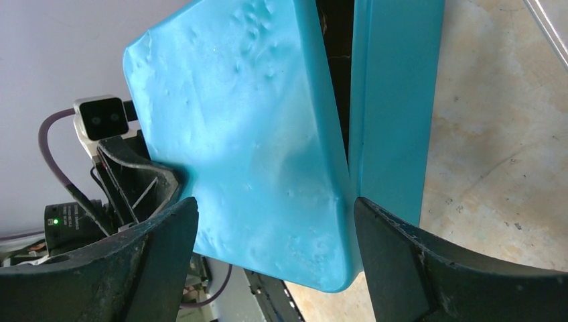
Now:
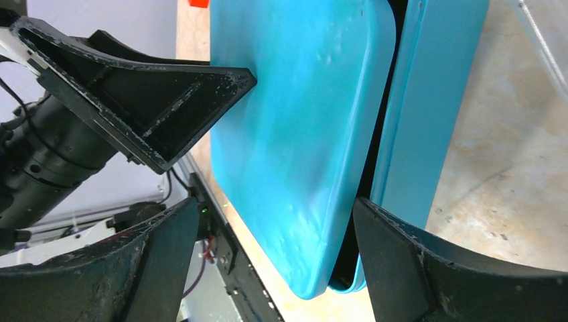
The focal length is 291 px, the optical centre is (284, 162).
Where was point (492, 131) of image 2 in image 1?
[500, 113]
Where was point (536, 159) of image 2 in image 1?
[548, 140]
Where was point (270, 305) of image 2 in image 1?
[291, 304]
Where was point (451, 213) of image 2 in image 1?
[462, 203]
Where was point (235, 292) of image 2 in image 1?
[258, 292]
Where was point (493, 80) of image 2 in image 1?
[499, 59]
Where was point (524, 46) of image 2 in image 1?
[530, 20]
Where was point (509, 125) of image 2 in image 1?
[517, 105]
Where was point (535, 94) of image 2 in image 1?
[544, 70]
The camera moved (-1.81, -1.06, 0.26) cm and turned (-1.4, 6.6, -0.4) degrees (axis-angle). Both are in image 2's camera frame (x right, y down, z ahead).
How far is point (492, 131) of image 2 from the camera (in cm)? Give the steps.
In image 1: (500, 113)
Lens distortion: small
With the camera's turn undone = (500, 113) rotated by (1.4, -6.6, 0.4) degrees = (453, 111)
Shift in x = 453 - 492 = -39 px
Pixels from centre = 453 - 284 = 169 px
Depth = (focal length * move right - pixels from centre * move ahead) / shift = (291 * (-1.81) - 169 * 0.26) / (-39) = (-526.71 - 43.94) / (-39) = -570.65 / (-39) = 14.6 cm
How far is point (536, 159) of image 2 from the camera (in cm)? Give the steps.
In image 1: (548, 140)
Lens distortion: small
With the camera's turn undone = (548, 140) rotated by (1.4, -6.6, 0.4) degrees = (493, 137)
Shift in x = 493 - 536 = -43 px
Pixels from centre = 493 - 284 = 209 px
Depth = (focal length * move right - pixels from centre * move ahead) / shift = (291 * (-1.81) - 209 * 0.26) / (-43) = (-526.71 - 54.34) / (-43) = -581.05 / (-43) = 13.5 cm
